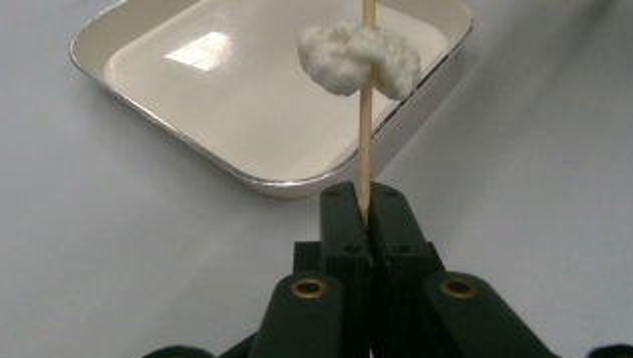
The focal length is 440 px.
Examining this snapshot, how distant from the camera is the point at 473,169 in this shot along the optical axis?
178 mm

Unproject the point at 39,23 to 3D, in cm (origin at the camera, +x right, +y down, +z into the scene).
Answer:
(-15.4, -8.6, 24.2)

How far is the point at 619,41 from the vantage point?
9.00 inches

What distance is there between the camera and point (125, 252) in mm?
156

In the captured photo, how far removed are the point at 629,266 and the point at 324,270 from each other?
5.15 inches

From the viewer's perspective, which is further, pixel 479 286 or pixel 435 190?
pixel 435 190

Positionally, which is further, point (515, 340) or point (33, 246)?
point (33, 246)

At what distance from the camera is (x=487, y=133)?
0.624 ft

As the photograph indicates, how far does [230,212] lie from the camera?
6.53 inches

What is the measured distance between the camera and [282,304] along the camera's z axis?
0.066m

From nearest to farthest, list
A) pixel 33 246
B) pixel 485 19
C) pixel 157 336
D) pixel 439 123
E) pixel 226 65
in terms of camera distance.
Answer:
1. pixel 157 336
2. pixel 33 246
3. pixel 439 123
4. pixel 226 65
5. pixel 485 19

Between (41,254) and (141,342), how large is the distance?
0.054m

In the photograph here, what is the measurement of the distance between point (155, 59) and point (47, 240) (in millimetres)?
103

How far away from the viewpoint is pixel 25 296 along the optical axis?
0.477 ft

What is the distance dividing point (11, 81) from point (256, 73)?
0.121 meters

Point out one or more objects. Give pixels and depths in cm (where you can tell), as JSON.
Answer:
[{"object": "white square tray", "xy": [248, 99], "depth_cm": 20.0}, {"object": "thin wooden skewer", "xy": [366, 141]}]

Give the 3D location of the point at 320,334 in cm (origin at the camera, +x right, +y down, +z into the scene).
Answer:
(0.1, 2.1, 5.9)

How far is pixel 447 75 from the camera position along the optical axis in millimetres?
214
